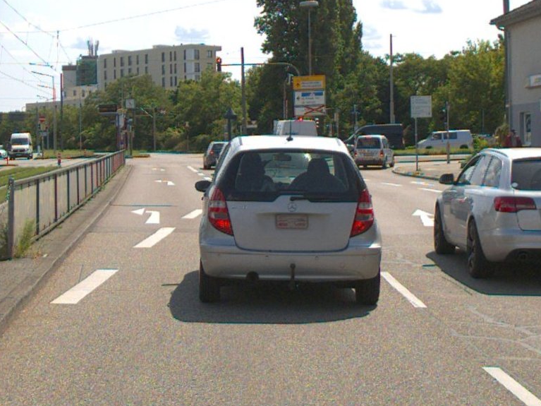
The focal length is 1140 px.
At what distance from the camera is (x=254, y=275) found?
10803 millimetres

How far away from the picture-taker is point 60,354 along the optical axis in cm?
831

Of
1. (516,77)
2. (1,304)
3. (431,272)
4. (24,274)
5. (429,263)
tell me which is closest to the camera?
(1,304)

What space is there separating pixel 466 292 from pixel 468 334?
2.33 m

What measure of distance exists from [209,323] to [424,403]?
3.24 metres

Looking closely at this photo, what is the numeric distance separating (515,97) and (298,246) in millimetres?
45617

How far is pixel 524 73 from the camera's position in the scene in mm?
53066

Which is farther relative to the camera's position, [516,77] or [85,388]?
[516,77]

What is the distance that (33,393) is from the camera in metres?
6.97

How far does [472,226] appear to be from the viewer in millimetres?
14118

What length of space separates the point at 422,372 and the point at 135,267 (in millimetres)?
6768

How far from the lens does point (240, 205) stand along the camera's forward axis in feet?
34.1

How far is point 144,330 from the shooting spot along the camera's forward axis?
9.34 meters

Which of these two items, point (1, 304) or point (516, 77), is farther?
point (516, 77)

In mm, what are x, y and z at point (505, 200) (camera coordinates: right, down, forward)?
(2550, -25, 12599)

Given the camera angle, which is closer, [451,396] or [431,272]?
[451,396]

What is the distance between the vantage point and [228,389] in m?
7.13

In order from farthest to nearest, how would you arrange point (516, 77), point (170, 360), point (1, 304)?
point (516, 77) → point (1, 304) → point (170, 360)

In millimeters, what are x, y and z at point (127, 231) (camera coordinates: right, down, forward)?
(-2438, 469, 19322)

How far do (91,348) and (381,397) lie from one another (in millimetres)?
2507

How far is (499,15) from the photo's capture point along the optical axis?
54146mm

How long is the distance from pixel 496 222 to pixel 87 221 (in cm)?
969

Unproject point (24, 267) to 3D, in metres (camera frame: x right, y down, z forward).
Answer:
(-2.83, 0.70, 13.01)
